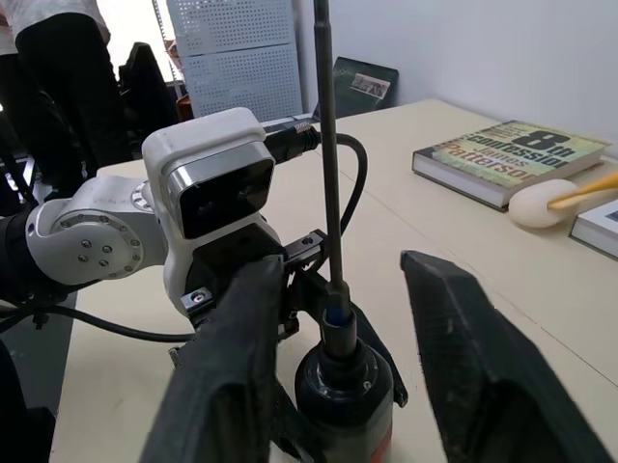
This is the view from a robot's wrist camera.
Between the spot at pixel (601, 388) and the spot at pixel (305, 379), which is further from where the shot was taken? The spot at pixel (601, 388)
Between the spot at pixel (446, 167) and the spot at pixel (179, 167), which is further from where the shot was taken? The spot at pixel (446, 167)
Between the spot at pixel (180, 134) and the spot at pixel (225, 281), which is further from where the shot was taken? The spot at pixel (225, 281)
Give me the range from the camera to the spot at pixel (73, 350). 0.341 meters
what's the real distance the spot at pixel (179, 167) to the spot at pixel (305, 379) 0.101 meters
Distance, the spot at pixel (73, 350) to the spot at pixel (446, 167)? 0.538 meters
